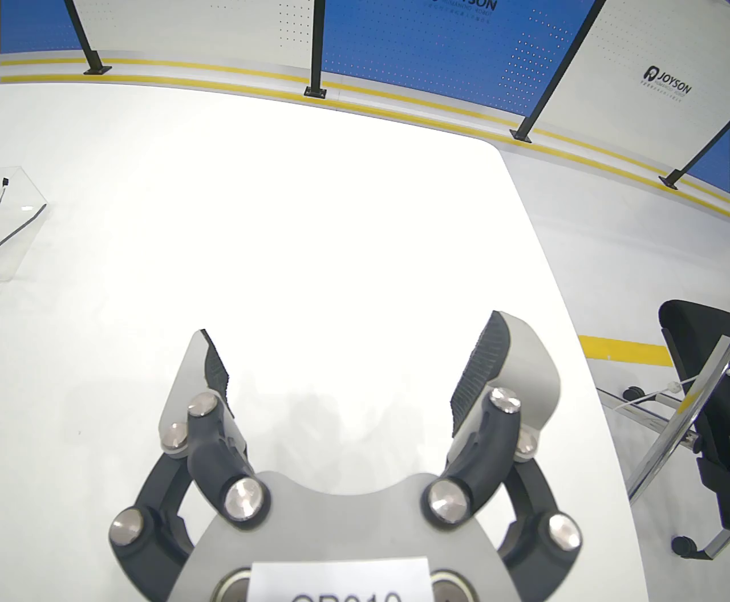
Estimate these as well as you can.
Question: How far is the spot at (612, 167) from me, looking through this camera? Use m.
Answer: Roughly 1.881 m.

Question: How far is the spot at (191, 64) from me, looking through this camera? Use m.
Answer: Roughly 1.701 m.

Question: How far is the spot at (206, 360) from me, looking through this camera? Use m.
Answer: Roughly 0.096 m.

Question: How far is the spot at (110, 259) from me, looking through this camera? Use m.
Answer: Roughly 0.223 m.

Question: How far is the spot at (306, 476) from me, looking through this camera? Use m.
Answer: Roughly 0.159 m.

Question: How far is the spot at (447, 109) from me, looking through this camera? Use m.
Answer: Roughly 1.900 m.

